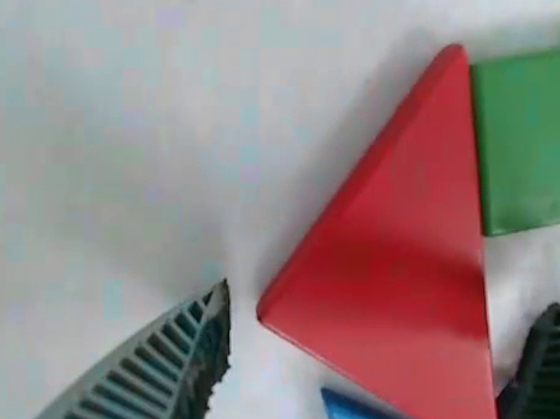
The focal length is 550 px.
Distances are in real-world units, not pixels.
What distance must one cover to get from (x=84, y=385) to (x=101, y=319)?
0.031m

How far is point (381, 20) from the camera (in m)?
0.112

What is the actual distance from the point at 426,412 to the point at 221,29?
93mm

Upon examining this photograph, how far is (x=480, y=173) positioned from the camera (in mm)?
115

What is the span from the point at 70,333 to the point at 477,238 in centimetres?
8.9

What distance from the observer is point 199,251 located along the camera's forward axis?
4.67 inches

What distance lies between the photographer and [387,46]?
0.114m

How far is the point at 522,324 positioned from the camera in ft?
0.434

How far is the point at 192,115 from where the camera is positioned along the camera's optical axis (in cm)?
11.2

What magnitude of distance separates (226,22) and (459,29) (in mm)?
48

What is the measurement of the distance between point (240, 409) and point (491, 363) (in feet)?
0.188

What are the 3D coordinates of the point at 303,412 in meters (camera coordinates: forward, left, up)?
(0.131, -0.005, -0.048)

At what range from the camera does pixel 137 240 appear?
116 millimetres

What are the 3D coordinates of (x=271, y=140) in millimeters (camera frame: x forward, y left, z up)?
(115, 2, 14)

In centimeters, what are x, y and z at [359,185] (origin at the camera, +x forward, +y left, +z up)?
(11.2, -1.6, 0.5)

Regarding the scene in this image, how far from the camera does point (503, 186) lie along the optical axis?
0.378 feet

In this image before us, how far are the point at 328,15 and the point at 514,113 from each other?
0.042 meters

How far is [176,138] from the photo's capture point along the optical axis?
0.113 meters
